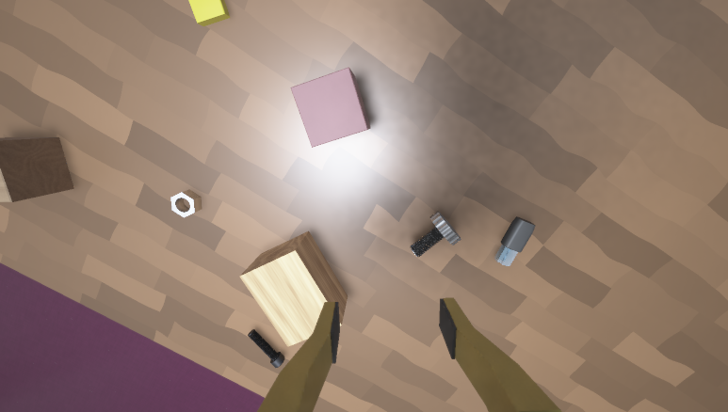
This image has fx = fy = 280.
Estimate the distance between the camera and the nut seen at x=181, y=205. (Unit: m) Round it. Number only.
0.25
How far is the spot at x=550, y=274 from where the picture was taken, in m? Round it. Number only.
0.24
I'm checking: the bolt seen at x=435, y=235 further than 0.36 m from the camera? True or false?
false
